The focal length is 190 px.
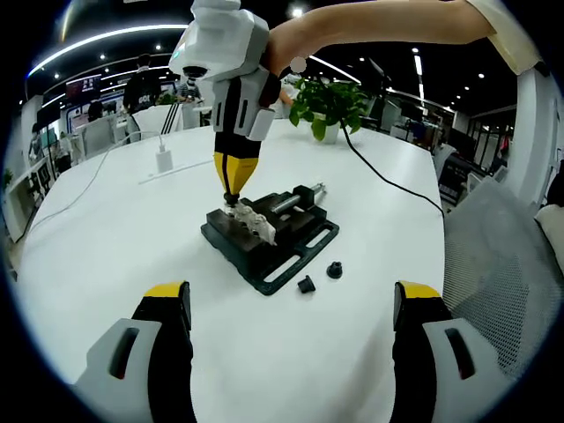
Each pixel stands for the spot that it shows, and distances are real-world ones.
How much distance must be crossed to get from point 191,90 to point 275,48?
181.02 inches

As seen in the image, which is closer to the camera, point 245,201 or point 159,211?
point 245,201

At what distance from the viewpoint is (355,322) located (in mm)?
150

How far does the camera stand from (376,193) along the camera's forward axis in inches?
15.87

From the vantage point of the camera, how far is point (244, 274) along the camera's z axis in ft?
0.59

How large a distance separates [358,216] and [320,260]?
0.13 m

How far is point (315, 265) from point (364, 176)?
35.9cm

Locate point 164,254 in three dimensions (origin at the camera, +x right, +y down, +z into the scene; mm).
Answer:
(-158, 61, 193)

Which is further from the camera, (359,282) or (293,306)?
(359,282)

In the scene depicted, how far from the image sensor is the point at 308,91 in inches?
26.51

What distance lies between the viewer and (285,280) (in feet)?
0.61

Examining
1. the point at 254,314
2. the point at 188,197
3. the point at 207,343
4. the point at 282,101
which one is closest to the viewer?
the point at 207,343

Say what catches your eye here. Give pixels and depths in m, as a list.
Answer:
- potted plant [328,106]: 0.659 m
- stoppers [306,284]: 0.176 m
- vise [295,254]: 0.223 m

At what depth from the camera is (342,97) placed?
0.64 m

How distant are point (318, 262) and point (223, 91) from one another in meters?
0.22

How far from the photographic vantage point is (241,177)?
0.586ft

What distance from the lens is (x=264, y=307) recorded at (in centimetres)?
16.0

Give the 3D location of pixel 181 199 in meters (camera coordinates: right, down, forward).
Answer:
(-0.197, -0.012, 0.300)
